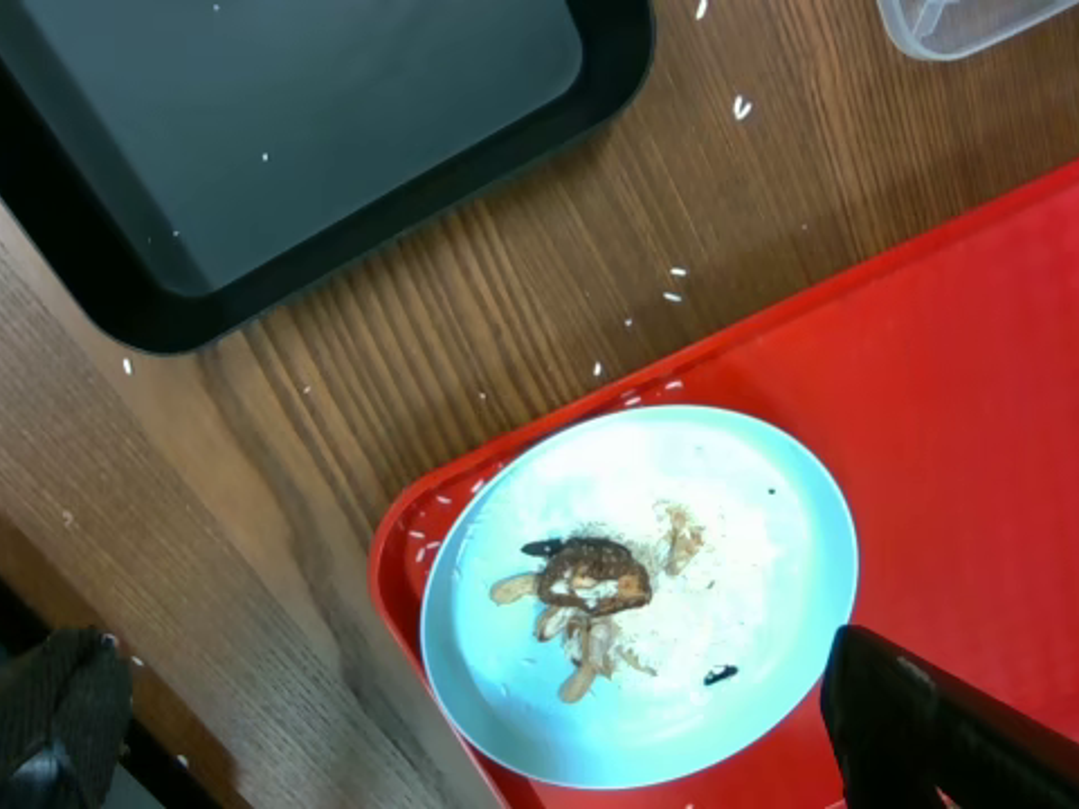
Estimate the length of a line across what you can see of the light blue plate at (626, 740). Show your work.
Actual size ≈ 18.3 cm
Edges: (428, 667), (853, 526)
Size in pixels = sqrt((853 - 428)^2 + (667 - 526)^2) = 448 px
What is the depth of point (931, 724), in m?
0.07
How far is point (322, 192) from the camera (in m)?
0.25
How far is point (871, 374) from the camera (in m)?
0.30
